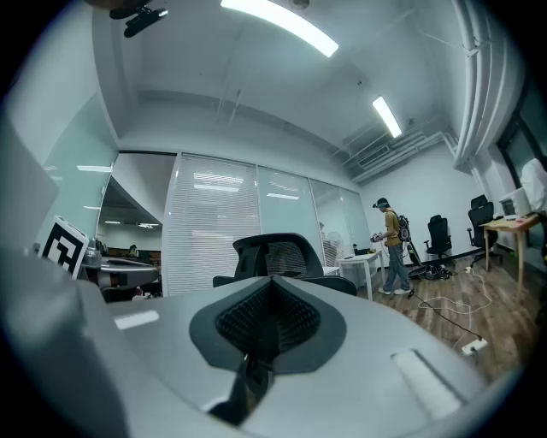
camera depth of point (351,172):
3.564 m
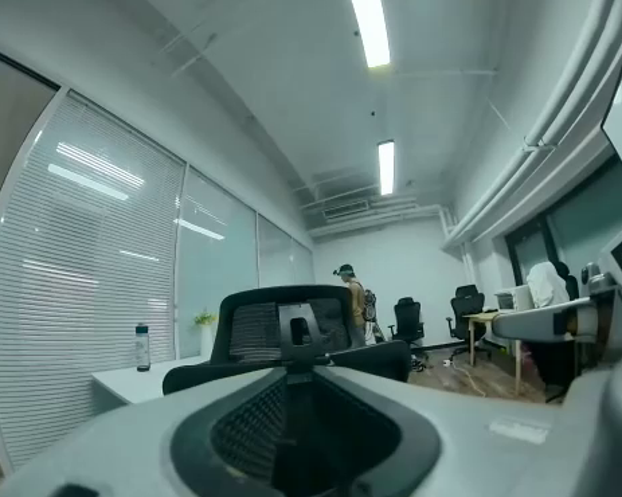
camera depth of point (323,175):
3.465 m
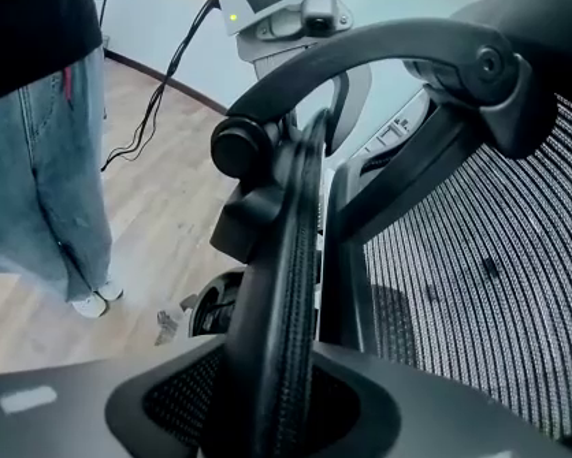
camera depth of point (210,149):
1.618 m
